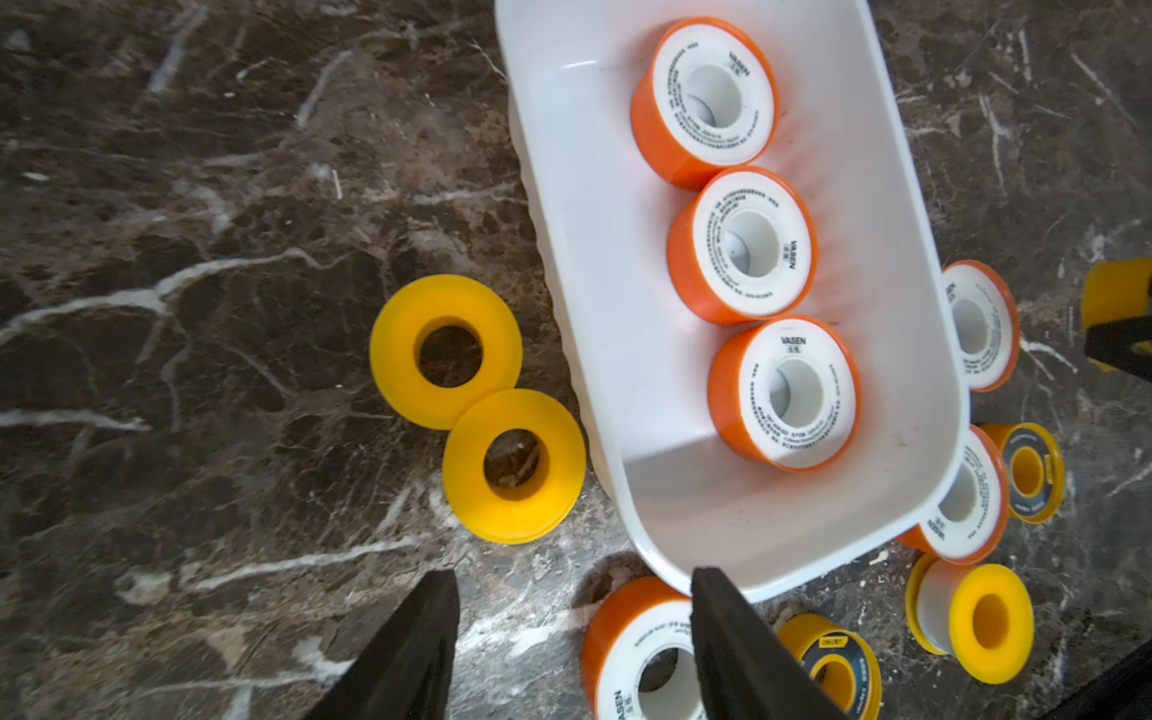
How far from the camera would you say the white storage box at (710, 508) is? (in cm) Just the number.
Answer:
20
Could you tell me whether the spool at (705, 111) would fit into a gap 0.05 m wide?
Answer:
No.
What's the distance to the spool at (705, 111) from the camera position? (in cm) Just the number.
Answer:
21
